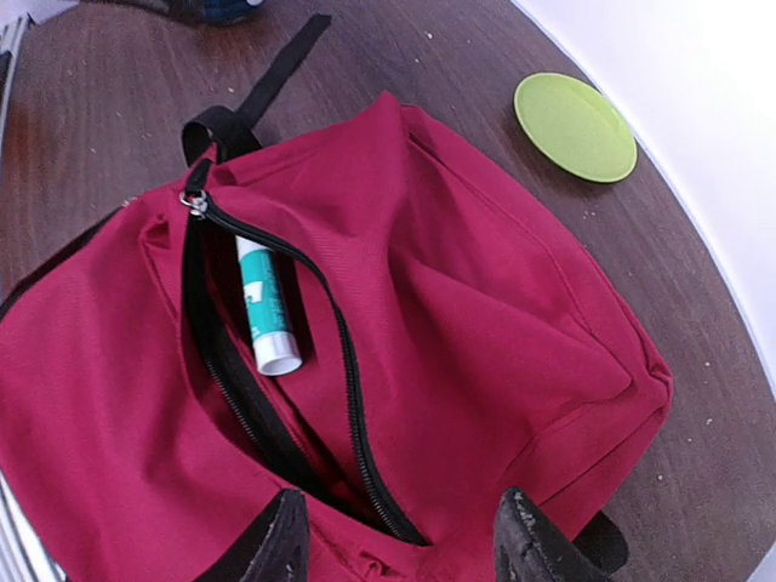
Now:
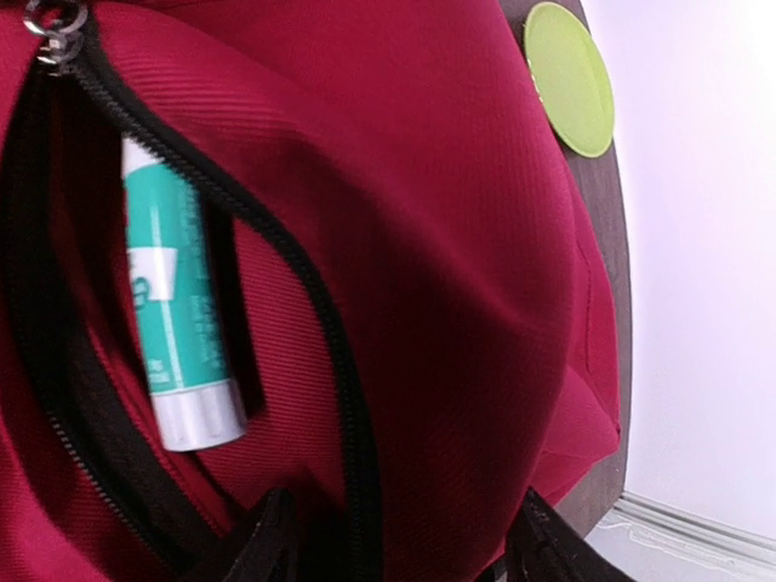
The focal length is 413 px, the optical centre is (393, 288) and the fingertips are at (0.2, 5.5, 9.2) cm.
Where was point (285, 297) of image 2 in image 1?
[317, 297]
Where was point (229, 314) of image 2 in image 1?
[294, 310]
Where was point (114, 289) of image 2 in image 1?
[239, 311]
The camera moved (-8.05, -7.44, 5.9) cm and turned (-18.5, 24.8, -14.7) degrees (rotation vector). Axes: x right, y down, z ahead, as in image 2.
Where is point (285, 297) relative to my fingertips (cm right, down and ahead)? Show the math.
In image 1: (317, 297)
Lens distortion: small
With the camera's turn undone = (317, 297) rotated by (18.5, -24.8, 14.7) degrees = (110, 93)
Shift in y = 93 - 297 = -204 px
Pixels from centre = 93 - 288 = -195 px
Depth = (focal length * move down - pixels from centre * move ahead) / shift = (413 * (-7.44) - (-195) * 5.9) / (-204) = (-3072.72 - (-1150.5)) / (-204) = -1922.22 / (-204) = 9.4 cm
Right of the camera = (x - centre x) * depth / focal length = (285 - 393) * 9.4 / 413 = -2.5 cm
Down from the camera = (y - centre y) * depth / focal length = (297 - 288) * 9.4 / 413 = 0.2 cm
From the fingertips = (right, down, depth) - fingertips = (-2.5, 0.2, 9.4) - (0.2, 5.5, 9.2) = (-2.7, -5.3, 0.2) cm
Between the fingers? no
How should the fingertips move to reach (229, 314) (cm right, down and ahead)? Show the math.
In image 1: (294, 310)
Lens distortion: small
With the camera's turn undone = (294, 310) rotated by (18.5, -24.8, 14.7) degrees = (72, 99)
Shift in y = 99 - 314 = -215 px
Pixels from centre = 99 - 288 = -189 px
Depth = (focal length * move down - pixels from centre * move ahead) / shift = (413 * (-7.44) - (-189) * 5.9) / (-215) = (-3072.72 - (-1115.1)) / (-215) = -1957.62 / (-215) = 9.1 cm
Right of the camera ~ -3.8 cm
Down from the camera ~ 0.6 cm
From the fingertips = (right, down, depth) - fingertips = (-3.8, 0.6, 9.1) - (0.2, 5.5, 9.2) = (-4.0, -4.9, -0.1) cm
Between the fingers? no
